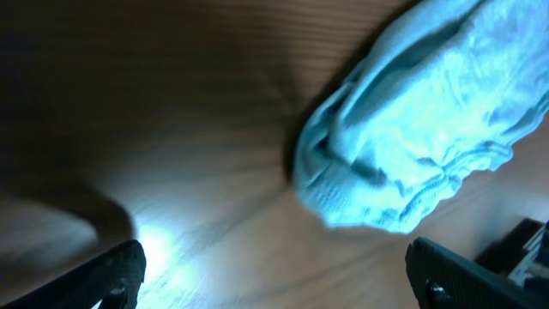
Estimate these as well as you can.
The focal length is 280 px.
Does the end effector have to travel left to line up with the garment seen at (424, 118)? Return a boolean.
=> False
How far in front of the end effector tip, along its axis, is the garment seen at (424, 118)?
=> 4 inches.
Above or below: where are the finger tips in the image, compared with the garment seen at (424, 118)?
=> Below.
